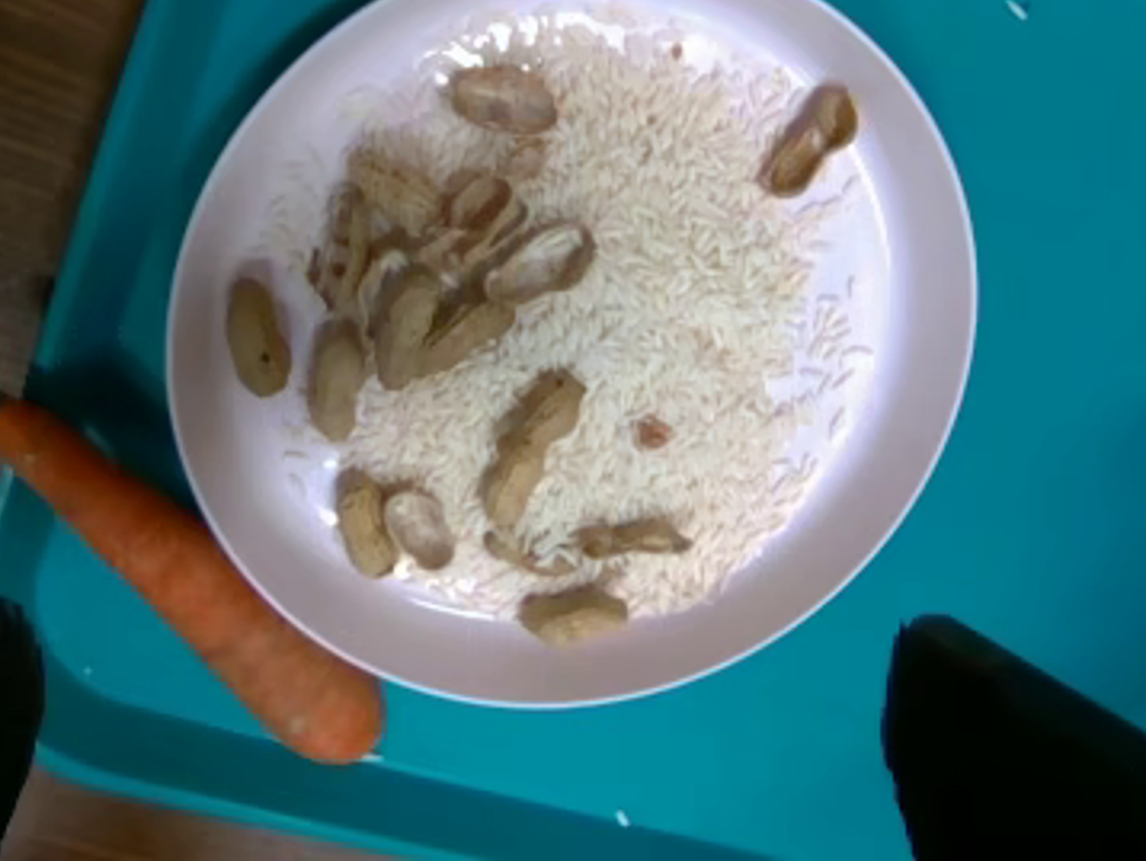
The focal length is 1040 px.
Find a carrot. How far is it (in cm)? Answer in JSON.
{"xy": [305, 689], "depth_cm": 24.5}
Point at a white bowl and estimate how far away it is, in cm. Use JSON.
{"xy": [452, 654], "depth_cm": 26.3}
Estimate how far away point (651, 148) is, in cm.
23.4
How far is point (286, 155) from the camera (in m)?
0.224
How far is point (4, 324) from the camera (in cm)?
24.0
